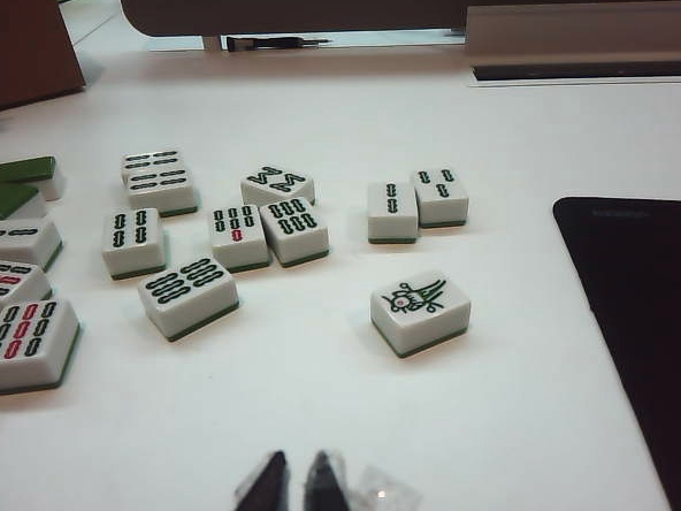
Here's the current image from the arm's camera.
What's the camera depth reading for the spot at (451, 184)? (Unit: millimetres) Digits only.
358

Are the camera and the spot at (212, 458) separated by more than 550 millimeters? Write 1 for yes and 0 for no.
0

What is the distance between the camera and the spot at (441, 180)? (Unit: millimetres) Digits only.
364

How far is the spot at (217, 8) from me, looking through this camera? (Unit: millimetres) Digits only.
663

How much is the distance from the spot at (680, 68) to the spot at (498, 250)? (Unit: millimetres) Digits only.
437

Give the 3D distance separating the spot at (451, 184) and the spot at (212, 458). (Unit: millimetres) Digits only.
231

